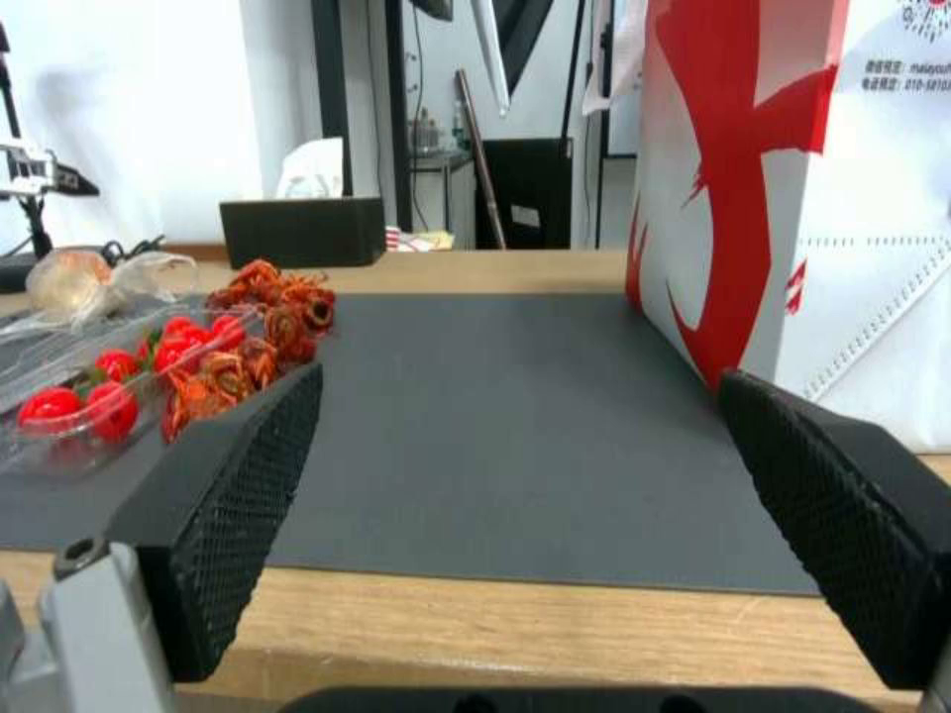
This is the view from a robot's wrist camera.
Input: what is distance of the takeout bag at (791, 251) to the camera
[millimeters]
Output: roughly 263 millimeters
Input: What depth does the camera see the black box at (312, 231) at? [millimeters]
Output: roughly 735 millimeters
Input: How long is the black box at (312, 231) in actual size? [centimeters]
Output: roughly 24.3 centimeters
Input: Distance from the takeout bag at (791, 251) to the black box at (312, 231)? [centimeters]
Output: roughly 64.3 centimeters
